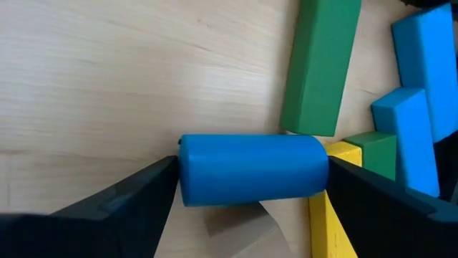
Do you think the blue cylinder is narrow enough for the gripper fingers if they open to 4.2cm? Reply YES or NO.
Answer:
YES
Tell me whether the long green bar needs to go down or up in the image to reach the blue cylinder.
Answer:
down
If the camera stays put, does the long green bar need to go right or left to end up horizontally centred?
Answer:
left
